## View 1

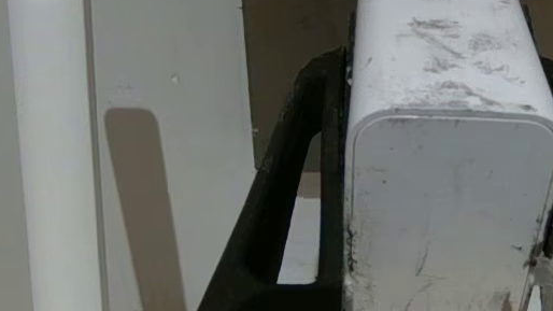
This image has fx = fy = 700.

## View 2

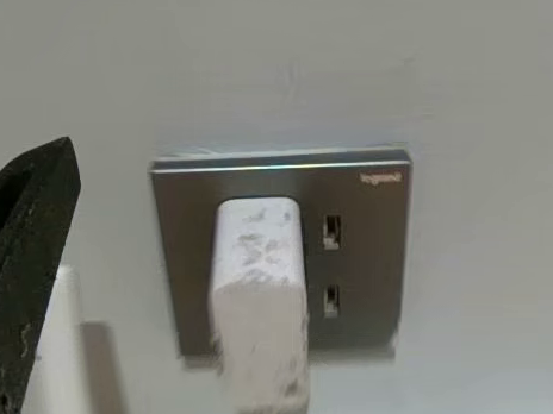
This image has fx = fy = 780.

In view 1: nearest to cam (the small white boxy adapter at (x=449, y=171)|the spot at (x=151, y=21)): the small white boxy adapter at (x=449, y=171)
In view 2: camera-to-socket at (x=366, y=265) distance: 284 mm
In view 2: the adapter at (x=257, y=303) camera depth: 249 mm
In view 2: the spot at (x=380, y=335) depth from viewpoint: 310 mm
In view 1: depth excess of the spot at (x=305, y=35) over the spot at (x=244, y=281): 70 mm
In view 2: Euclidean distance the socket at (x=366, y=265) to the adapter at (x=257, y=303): 53 mm
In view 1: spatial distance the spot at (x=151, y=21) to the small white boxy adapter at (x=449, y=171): 97 mm
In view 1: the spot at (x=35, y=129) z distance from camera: 135 mm
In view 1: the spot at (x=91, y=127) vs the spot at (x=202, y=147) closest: the spot at (x=91, y=127)
